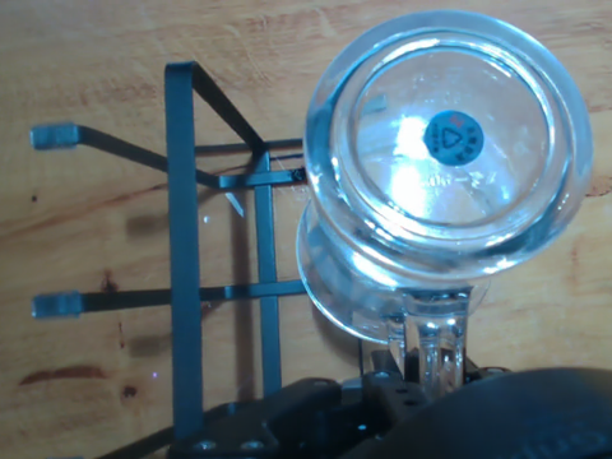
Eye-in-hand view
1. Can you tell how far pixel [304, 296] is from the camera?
39.0 centimeters
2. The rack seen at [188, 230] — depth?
23.4 centimeters
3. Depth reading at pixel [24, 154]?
43.2 centimeters
